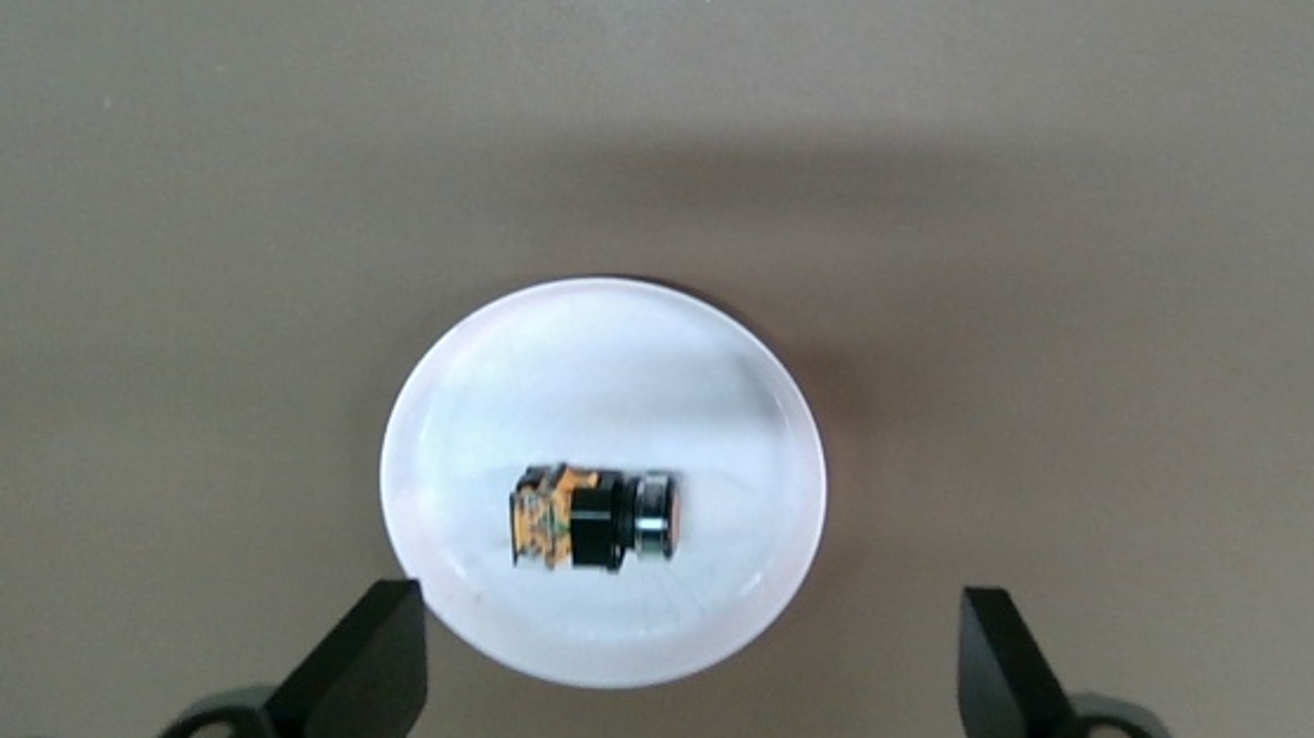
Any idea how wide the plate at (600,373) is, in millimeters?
183
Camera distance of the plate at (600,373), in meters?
0.384
